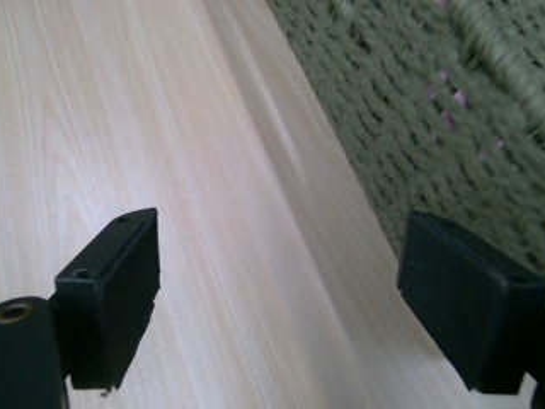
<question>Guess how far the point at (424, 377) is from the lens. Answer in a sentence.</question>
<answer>From the viewpoint of this photo, the point at (424, 377) is 18.7cm away.</answer>
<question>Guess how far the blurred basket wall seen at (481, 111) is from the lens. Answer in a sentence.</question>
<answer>From the viewpoint of this photo, the blurred basket wall seen at (481, 111) is 11.4cm away.</answer>
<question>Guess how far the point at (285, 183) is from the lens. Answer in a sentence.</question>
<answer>From the viewpoint of this photo, the point at (285, 183) is 22.0cm away.</answer>
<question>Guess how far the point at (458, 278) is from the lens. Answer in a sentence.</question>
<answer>From the viewpoint of this photo, the point at (458, 278) is 8.1cm away.</answer>
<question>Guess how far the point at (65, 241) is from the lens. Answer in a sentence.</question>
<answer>From the viewpoint of this photo, the point at (65, 241) is 20.9cm away.</answer>
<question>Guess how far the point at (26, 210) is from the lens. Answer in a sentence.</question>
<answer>From the viewpoint of this photo, the point at (26, 210) is 21.5cm away.</answer>
